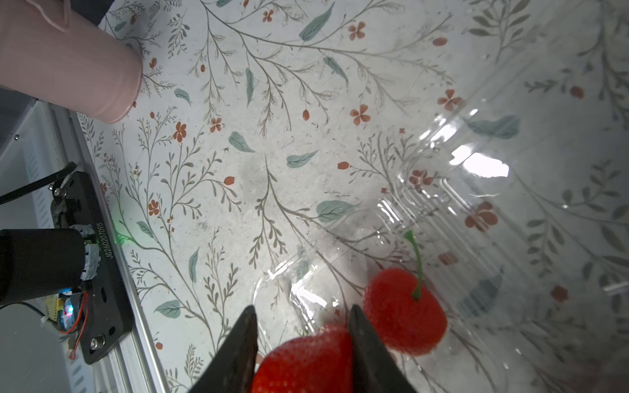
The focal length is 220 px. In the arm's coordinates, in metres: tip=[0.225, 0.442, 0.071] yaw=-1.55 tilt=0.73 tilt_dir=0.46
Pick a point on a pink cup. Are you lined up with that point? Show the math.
Pink cup: at (67, 58)
Going straight down, the gripper lands at: (336, 289)
Gap right in the picture ~ -0.230 m
Gap up in the picture ~ 0.181 m
Picture right, in the arm's axes = (cos(yaw), sin(yaw)) = (cos(-1.55), sin(-1.55)) = (0.021, -1.000)
Picture up, in the arm's axes = (-sin(yaw), cos(yaw)) = (1.000, 0.021)
Move = gap right * picture right + gap up * picture up = -0.230 * (0.021, -1.000) + 0.181 * (1.000, 0.021) = (0.176, 0.234) m
New position = tip + move = (0.225, 0.442) + (0.176, 0.234) = (0.401, 0.676) m
Distance to move = sqrt(0.176**2 + 0.234**2) = 0.293 m
Lined up (within 0.02 m)? 0.293 >= 0.02, so no
